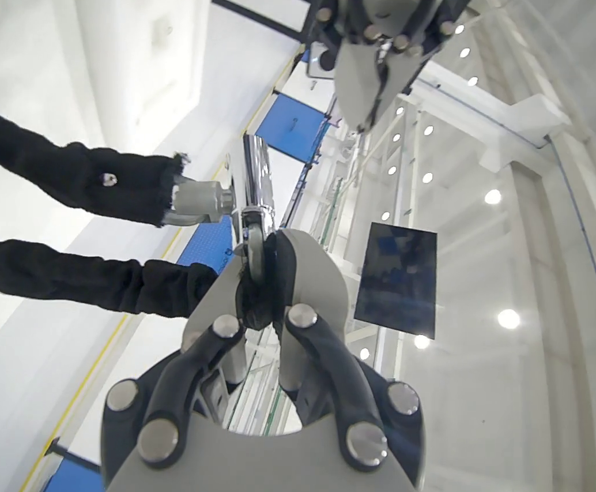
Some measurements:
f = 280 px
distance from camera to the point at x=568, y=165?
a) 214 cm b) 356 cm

b

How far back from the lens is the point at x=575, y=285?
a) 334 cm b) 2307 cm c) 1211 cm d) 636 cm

a

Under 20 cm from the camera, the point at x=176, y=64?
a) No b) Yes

a

